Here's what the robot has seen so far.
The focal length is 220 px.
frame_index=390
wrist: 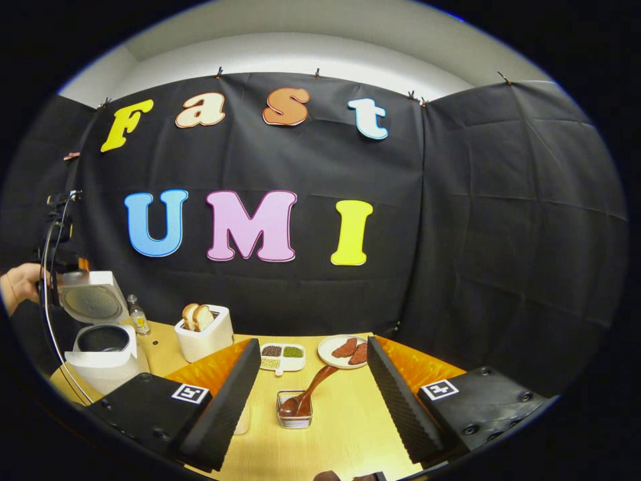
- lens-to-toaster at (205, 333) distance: 20.0 in
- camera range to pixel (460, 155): 31.9 in
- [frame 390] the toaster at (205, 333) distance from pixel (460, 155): 51.8 in
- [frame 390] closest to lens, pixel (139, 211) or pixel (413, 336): Pixel (139, 211)
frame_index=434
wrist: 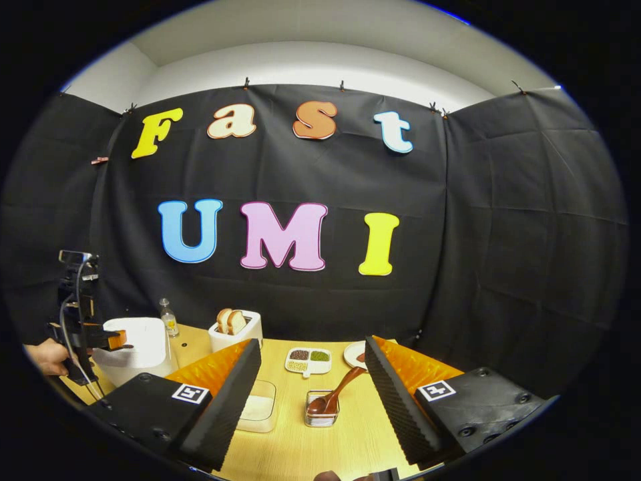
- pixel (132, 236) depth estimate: 29.0 in
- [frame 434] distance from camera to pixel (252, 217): 34.1 in
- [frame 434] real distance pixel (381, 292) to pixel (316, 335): 15.0 in
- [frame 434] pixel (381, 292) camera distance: 37.4 in
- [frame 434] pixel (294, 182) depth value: 34.7 in
